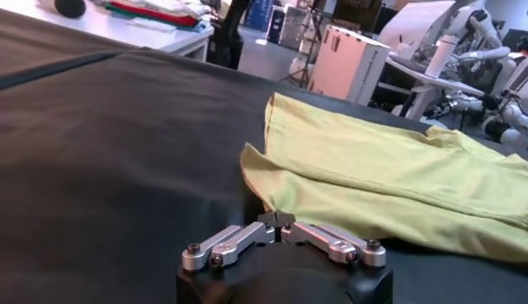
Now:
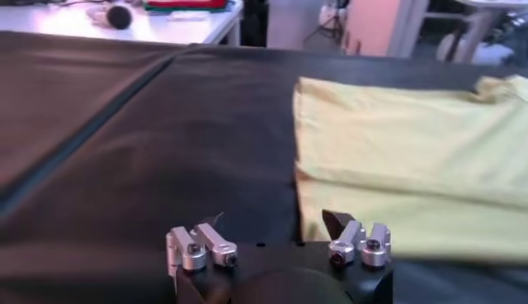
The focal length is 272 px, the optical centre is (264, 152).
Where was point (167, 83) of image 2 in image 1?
[99, 74]
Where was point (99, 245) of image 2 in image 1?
out of view
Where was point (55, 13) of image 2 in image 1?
out of view
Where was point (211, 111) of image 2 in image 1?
[139, 111]
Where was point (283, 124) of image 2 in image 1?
[219, 139]
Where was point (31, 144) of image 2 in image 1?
out of view
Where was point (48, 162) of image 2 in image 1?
out of view
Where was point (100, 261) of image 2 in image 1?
out of view
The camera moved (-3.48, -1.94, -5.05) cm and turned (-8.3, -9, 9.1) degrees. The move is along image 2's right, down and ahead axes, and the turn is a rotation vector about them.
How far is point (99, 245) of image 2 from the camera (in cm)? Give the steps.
In image 1: out of view, so can't triangulate
Depth by eye ~ 23.6 cm
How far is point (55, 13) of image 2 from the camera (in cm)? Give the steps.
In image 1: out of view, so can't triangulate
Depth by eye ~ 84.5 cm
